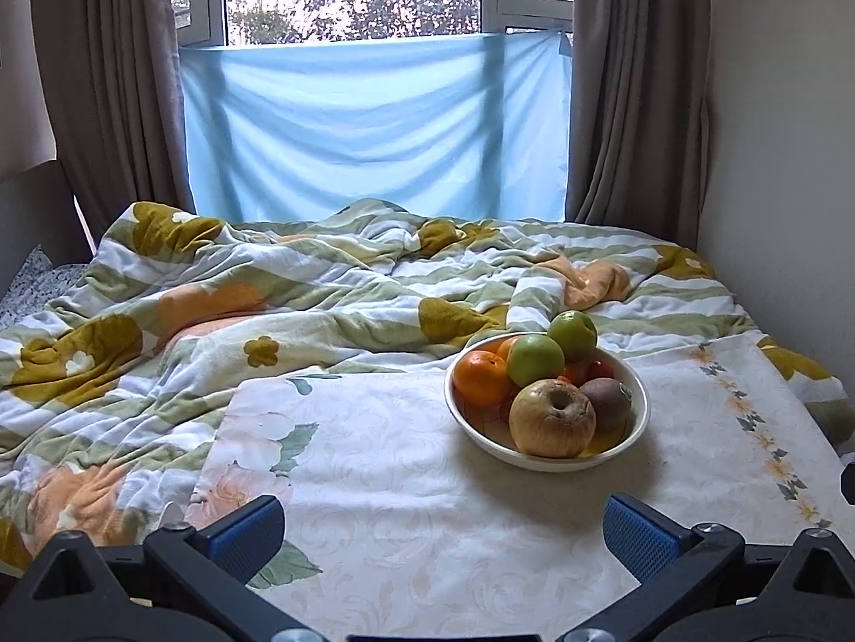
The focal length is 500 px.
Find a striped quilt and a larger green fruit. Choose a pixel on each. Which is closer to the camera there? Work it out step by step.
Striped quilt: at (86, 418), depth ≈ 72.8 cm
Larger green fruit: at (537, 357), depth ≈ 42.7 cm
Comparison: 42.7 < 72.8
Closer: larger green fruit
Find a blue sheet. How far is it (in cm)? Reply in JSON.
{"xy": [456, 123], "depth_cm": 144.6}
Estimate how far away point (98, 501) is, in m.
0.604
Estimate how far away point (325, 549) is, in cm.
35.7
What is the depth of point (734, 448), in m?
0.433
